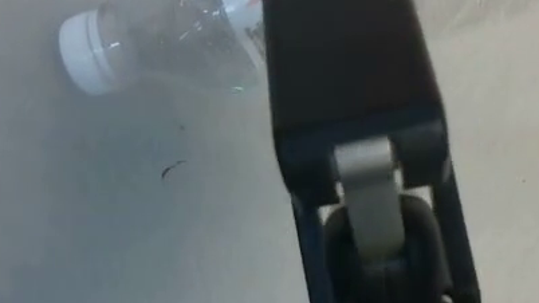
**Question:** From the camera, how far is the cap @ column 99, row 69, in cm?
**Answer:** I'd say 31.1 cm.

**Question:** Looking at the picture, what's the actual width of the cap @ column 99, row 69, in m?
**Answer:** Around 0.023 m, I'd say.

